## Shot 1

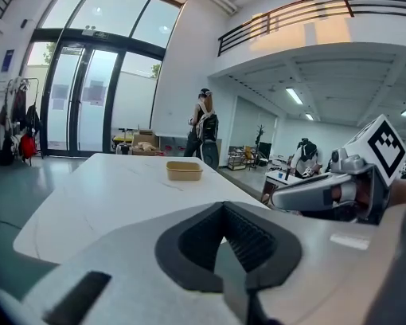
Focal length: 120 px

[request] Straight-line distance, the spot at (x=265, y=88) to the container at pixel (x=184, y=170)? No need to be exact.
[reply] approx. 14 ft
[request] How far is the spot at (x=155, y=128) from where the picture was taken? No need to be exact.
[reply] approx. 9 ft
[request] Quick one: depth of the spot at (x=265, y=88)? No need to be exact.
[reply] approx. 10 ft
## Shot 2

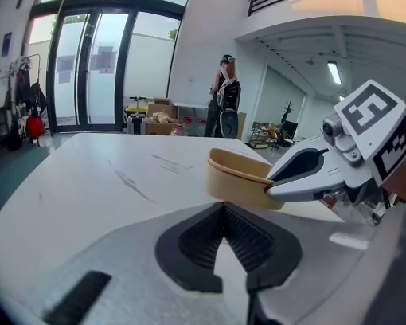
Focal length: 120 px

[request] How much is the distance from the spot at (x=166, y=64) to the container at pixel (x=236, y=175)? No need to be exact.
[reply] approx. 9 ft
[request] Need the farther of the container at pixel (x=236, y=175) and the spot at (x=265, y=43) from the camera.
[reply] the spot at (x=265, y=43)
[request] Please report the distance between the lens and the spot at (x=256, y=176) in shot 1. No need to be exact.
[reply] approx. 12 ft
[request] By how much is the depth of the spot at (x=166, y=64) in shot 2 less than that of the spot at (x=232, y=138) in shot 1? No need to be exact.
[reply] 7 ft
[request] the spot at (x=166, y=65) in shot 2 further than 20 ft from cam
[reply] no
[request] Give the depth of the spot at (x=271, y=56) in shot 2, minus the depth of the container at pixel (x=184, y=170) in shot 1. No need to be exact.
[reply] 6 ft
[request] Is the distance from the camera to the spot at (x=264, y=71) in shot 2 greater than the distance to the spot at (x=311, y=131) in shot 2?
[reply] no
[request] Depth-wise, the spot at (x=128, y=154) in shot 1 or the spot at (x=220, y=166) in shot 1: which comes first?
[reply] the spot at (x=128, y=154) in shot 1
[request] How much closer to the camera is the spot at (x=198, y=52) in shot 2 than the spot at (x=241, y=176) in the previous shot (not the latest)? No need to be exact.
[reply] 6 ft
